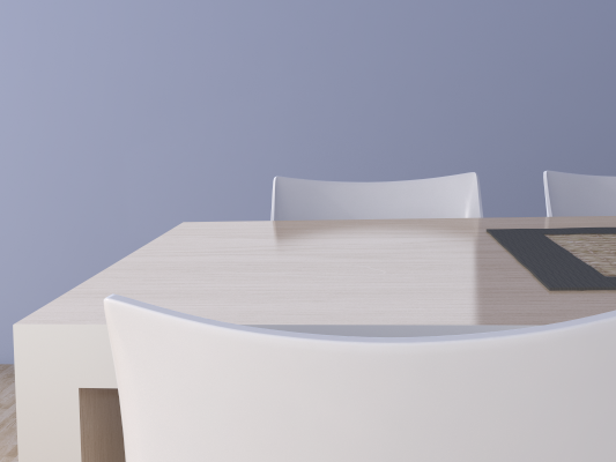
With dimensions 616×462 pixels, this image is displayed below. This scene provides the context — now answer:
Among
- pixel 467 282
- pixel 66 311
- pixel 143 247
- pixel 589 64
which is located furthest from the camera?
pixel 589 64

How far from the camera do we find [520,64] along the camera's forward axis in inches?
144

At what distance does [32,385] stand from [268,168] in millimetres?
2709

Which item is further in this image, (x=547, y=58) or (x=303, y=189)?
(x=547, y=58)

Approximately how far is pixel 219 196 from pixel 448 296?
2.63m

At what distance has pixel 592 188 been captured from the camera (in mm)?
2265

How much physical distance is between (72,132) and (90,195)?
25cm

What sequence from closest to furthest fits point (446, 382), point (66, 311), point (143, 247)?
point (446, 382)
point (66, 311)
point (143, 247)

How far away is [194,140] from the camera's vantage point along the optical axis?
12.3 feet

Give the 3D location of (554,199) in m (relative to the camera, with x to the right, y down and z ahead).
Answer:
(0.52, -0.07, 2.23)

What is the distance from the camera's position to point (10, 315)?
3.86m

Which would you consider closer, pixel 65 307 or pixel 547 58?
pixel 65 307

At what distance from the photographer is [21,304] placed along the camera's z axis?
386 cm

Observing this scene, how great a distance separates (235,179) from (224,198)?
79 millimetres

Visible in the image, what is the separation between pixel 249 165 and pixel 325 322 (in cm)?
273

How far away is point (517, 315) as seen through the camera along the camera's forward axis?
3.52 feet

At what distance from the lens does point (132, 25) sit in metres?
3.71

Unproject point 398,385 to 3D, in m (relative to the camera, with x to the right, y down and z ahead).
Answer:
(0.06, 0.11, 0.73)

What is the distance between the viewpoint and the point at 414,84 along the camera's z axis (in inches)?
145

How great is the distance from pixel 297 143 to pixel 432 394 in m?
3.02

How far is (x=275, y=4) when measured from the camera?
367cm

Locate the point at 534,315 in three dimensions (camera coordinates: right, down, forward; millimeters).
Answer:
(227, 85, 1072)
